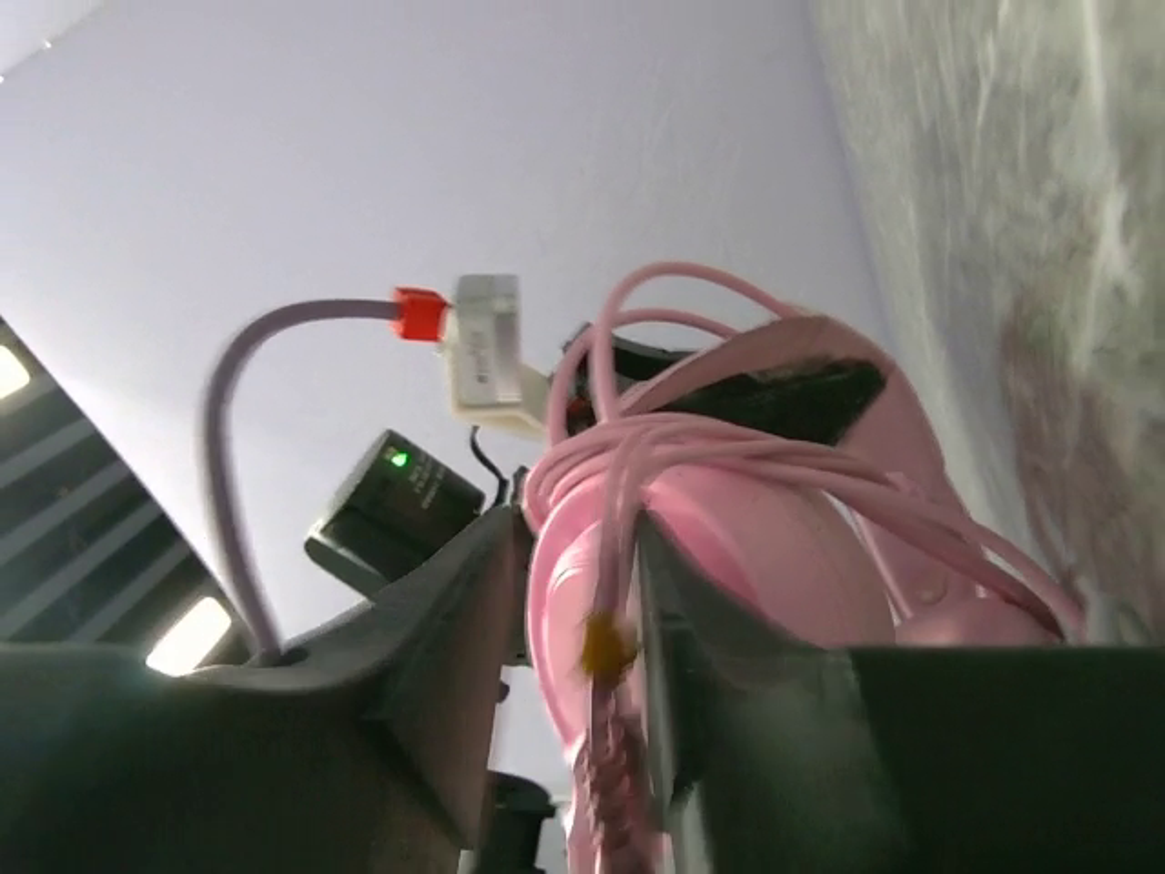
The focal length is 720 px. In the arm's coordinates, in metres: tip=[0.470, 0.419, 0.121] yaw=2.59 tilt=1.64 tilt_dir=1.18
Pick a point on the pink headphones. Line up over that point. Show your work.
Pink headphones: pixel (765, 545)
Where the gripper would land: (1113, 423)
Error right in the image: about 0.023 m (as if seen from straight overhead; perspective puts the point's pixel left of the landing spot)
Error up in the image: about 0.002 m
Image right, in the arm's axes = (cos(yaw), sin(yaw)) = (cos(2.59), sin(2.59)) = (-0.852, 0.524)
Image up, in the arm's axes = (-sin(yaw), cos(yaw)) = (-0.524, -0.852)
Move = error right * image right + error up * image up = 0.023 * (-0.852, 0.524) + 0.002 * (-0.524, -0.852) = (-0.021, 0.010) m
Goal = tip + move = (0.470, 0.419) + (-0.021, 0.010) = (0.449, 0.429) m
Distance to move = sqrt((-0.021)^2 + 0.010^2) = 0.023 m
Lined up before moving (within 0.02 m)? 0.023 >= 0.02, so no
